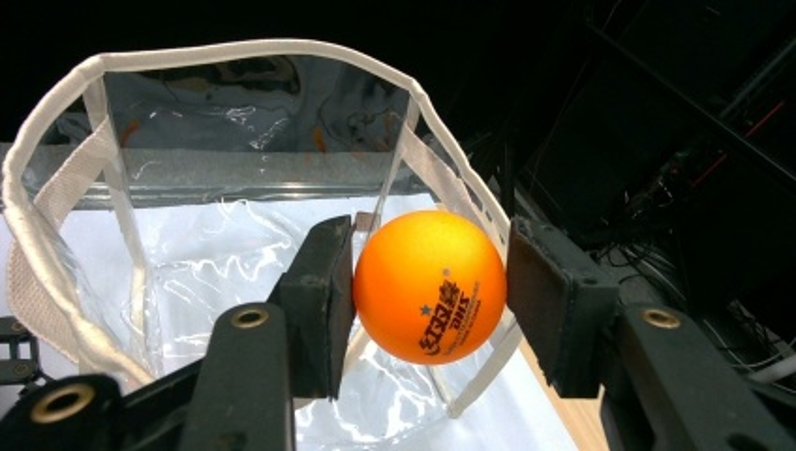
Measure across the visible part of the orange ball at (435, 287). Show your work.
Physical size: about 3.2 cm
Edge pixels: (355, 278), (506, 295)
Apparent size = sqrt((506 - 355)^2 + (295 - 278)^2) = 152 px
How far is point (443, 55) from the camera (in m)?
1.357
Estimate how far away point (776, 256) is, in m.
1.190
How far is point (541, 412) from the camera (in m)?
0.387
